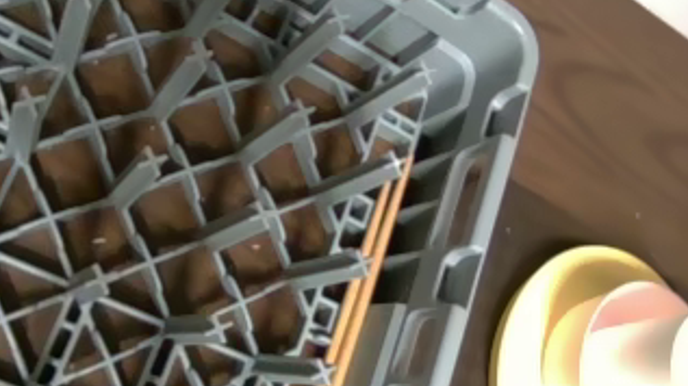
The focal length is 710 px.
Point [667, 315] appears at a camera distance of 466 mm.
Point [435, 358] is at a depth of 332 mm.
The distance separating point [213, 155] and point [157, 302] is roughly 90 mm.
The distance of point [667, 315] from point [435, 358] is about 211 mm.
